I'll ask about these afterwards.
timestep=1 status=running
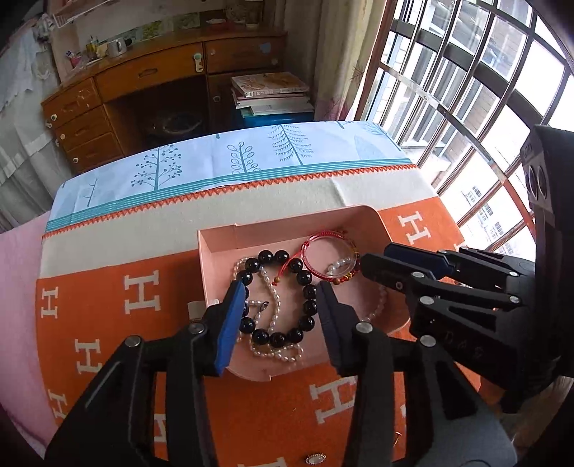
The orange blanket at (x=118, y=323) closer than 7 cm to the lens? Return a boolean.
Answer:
false
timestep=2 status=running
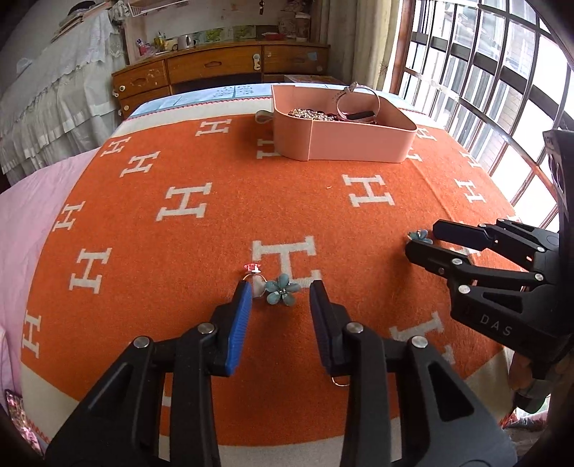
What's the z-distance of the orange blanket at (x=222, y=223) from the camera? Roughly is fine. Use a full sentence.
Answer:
The photo places the orange blanket at (x=222, y=223) at a depth of 17 cm.
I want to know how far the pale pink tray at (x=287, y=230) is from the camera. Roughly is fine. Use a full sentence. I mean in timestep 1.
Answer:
Relative to the camera, the pale pink tray at (x=287, y=230) sits at a depth of 22 cm.
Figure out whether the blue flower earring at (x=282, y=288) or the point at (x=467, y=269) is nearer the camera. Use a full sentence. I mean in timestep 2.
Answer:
From the camera's viewpoint, the closer of the point at (x=467, y=269) and the blue flower earring at (x=282, y=288) is the point at (x=467, y=269).
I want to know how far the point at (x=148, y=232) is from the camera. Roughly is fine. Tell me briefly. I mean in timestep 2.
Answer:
The depth at the point at (x=148, y=232) is 16 cm.
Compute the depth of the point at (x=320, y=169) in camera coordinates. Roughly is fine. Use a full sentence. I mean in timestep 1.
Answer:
In camera coordinates, the point at (x=320, y=169) has a depth of 31 cm.
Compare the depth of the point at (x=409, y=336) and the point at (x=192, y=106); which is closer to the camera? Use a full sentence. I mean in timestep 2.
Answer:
Comparing the point at (x=409, y=336) with the point at (x=192, y=106), the nearer to the camera is the point at (x=409, y=336).
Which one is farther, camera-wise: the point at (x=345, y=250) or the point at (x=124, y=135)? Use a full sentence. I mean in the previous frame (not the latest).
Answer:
Comparing how far the point at (x=345, y=250) and the point at (x=124, y=135) are from the camera, the farther is the point at (x=124, y=135).
